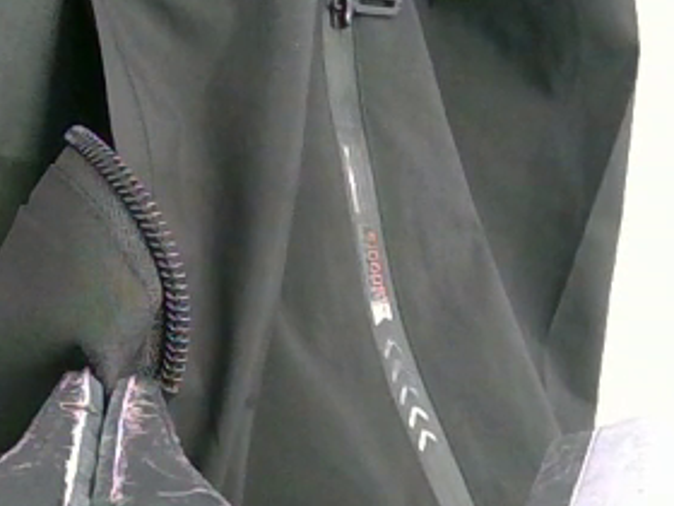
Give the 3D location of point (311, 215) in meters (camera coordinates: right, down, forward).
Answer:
(-0.009, -0.012, 0.303)

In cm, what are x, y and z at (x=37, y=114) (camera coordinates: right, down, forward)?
(-7.2, -3.4, 22.1)

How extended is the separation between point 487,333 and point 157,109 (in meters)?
0.17

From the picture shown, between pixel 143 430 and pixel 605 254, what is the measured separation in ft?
1.19

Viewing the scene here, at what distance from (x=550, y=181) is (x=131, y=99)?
235mm

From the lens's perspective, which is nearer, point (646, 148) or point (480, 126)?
point (480, 126)

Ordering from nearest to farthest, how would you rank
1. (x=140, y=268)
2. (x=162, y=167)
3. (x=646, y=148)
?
(x=140, y=268) < (x=162, y=167) < (x=646, y=148)

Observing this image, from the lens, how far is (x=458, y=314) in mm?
359

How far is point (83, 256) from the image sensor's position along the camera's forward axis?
0.15 m

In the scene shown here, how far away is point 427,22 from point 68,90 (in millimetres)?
212

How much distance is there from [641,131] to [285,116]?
1.391 ft

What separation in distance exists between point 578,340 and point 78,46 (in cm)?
29.4

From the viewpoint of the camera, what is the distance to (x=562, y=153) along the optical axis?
42.9cm

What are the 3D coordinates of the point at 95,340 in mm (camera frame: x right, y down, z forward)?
(-38, 14, 146)

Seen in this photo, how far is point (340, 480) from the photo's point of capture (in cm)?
29.4

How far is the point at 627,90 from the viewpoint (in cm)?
42.2

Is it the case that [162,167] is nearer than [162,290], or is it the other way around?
[162,290]

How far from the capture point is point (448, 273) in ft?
1.18

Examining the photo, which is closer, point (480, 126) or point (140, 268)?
point (140, 268)

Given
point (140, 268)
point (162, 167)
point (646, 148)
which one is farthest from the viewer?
point (646, 148)

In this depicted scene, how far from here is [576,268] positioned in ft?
1.46

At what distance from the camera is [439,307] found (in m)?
0.35

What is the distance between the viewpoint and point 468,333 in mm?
359
